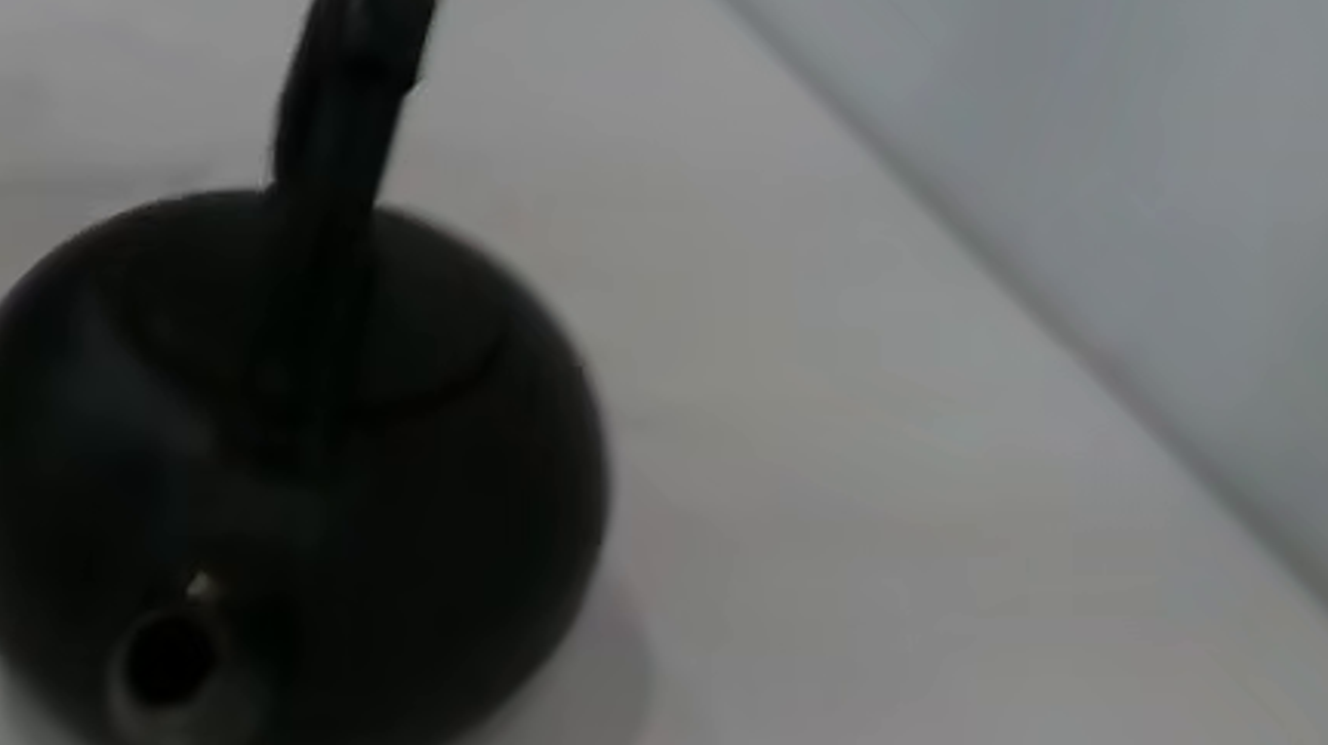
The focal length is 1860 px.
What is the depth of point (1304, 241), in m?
0.47
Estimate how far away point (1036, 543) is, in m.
0.47
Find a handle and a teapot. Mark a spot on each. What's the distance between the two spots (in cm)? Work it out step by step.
Handle: pixel (346, 100), depth ≈ 30.2 cm
Teapot: pixel (278, 484), depth ≈ 31.5 cm
Offset across the image ≈ 6.5 cm
Depth offset = 31.5 − 30.2 = 1.3 cm
Total distance = √(offset across the image² + depth offset²) = √(6.5² + 1.3²) = 6.6 cm
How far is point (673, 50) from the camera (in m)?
0.68
